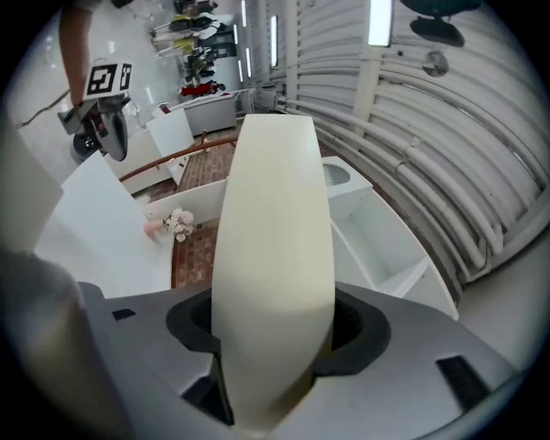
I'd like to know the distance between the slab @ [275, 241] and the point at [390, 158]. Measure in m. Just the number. 1.308
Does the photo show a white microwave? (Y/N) N
